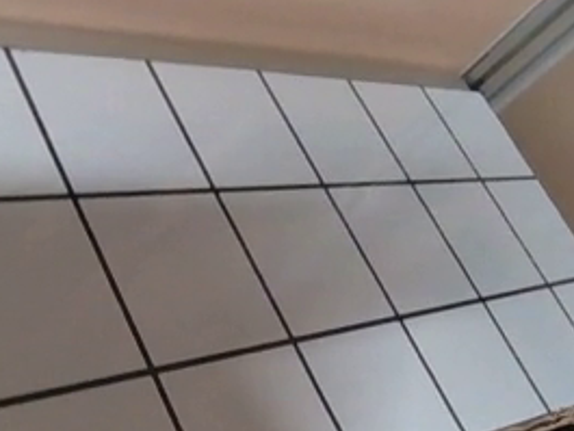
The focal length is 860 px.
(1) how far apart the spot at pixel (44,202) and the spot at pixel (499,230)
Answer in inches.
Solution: 15.7
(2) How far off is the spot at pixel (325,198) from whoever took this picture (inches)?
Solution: 22.4
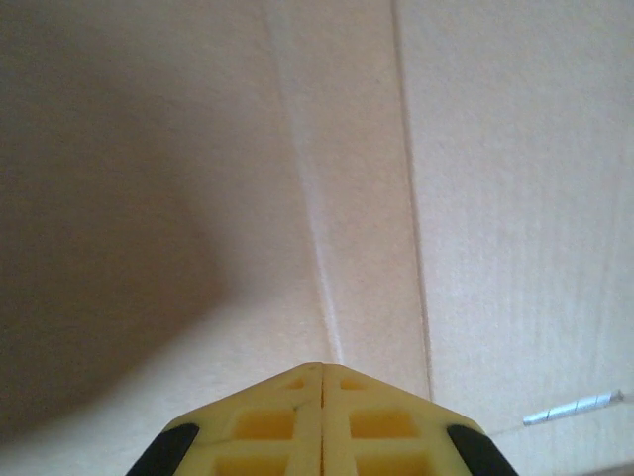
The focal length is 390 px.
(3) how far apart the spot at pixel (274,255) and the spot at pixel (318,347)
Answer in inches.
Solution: 1.6
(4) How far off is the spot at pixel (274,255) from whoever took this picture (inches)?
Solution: 4.6
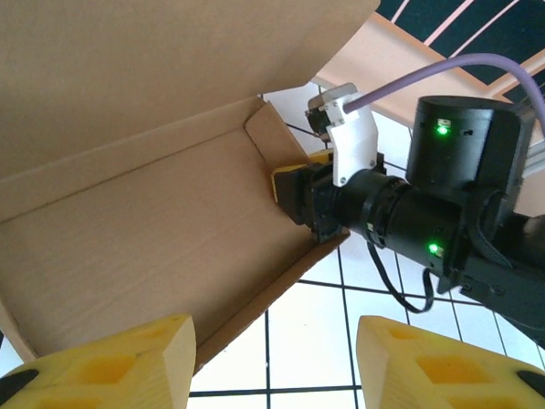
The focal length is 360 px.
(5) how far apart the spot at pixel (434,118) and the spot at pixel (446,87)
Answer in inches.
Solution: 17.1
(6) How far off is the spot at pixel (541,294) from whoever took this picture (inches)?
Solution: 7.8
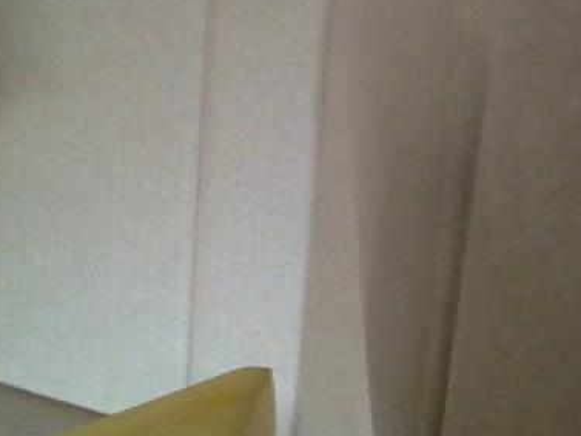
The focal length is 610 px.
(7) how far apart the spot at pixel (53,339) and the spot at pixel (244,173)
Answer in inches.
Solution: 4.9
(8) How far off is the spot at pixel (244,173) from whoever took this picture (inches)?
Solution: 9.1
